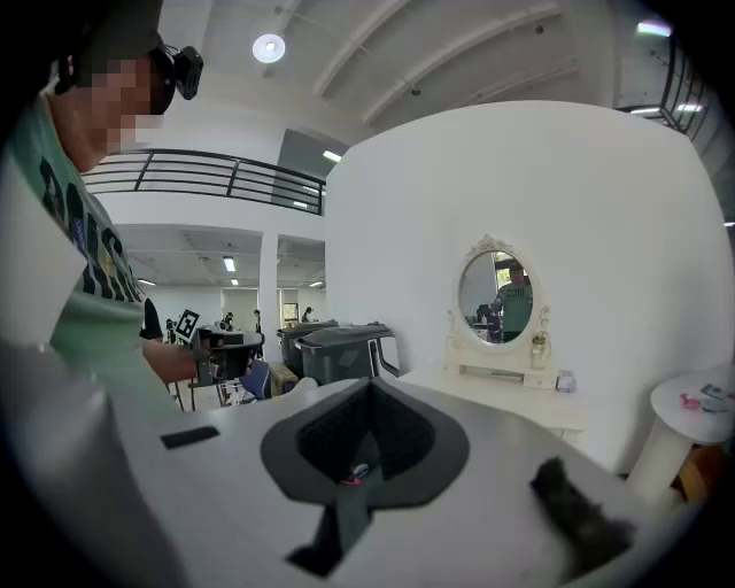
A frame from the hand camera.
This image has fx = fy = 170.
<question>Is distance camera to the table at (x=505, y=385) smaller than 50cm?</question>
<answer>no</answer>
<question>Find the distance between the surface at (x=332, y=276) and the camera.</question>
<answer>257cm</answer>
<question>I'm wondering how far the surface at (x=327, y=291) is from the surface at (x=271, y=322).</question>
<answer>96cm</answer>
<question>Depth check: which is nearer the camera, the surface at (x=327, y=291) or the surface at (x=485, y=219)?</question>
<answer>the surface at (x=485, y=219)</answer>
